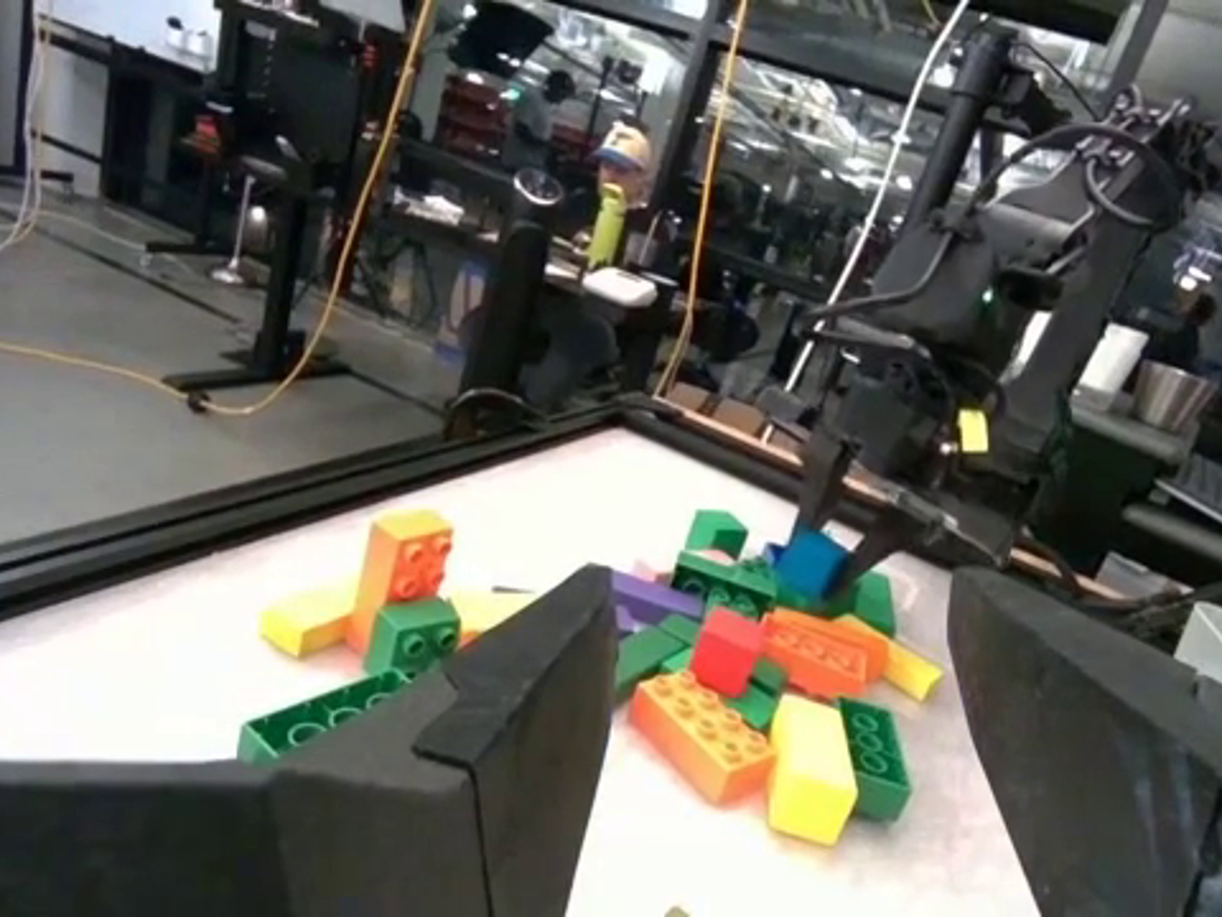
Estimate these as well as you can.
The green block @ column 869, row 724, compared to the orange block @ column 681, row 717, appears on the right side in the image.
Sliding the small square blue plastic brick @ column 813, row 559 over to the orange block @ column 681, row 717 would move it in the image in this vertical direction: down.
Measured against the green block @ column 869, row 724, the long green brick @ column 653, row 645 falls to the left in the image.
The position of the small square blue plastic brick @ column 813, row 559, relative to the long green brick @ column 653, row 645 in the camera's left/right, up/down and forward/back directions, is 9.7 centimeters to the right, 3.6 centimeters up and 8.8 centimeters forward.
